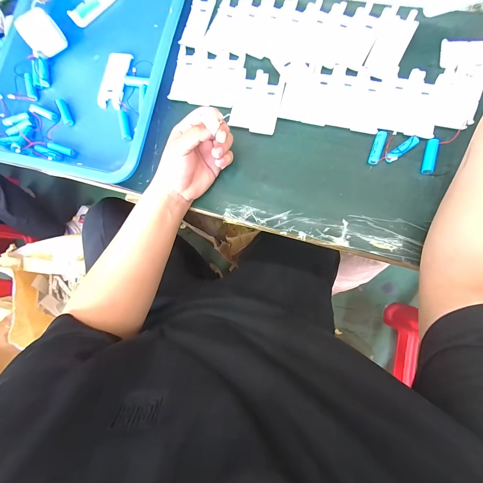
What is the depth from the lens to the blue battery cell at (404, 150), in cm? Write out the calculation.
Edges: (385, 161), (418, 137)
Actual size parallel to the image plane ≈ 6.0 cm
Size in pixels = √((418 - 385)² + (161 - 137)²) = 41 px
Focal length ≈ 240 px
Depth = focal length · actual size / size in pixels = 240 · 6.0 / 41 = 35.1 cm
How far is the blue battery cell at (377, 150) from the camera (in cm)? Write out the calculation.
Edges: (383, 130), (372, 165)
Actual size parallel to the image plane ≈ 5.5 cm
Size in pixels = √((383 - 372)² + (165 - 130)²) = 37 px
Depth = focal length · actual size / size in pixels = 240 · 5.5 / 37 = 35.7 cm
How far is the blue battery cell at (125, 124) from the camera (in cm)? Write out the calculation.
Edges: (121, 108), (127, 140)
Actual size parallel to the image plane ≈ 5.7 cm
Size in pixels = √((127 - 121)² + (140 - 108)²) = 33 px
Depth = focal length · actual size / size in pixels = 240 · 5.7 / 33 = 41.5 cm
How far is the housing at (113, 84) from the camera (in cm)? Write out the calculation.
Edges: (119, 53), (105, 109)
Actual size parallel to the image plane ≈ 10.4 cm
Size in pixels = √((119 - 105)² + (109 - 53)²) = 58 px
Depth = focal length · actual size / size in pixels = 240 · 10.4 / 58 = 43.0 cm
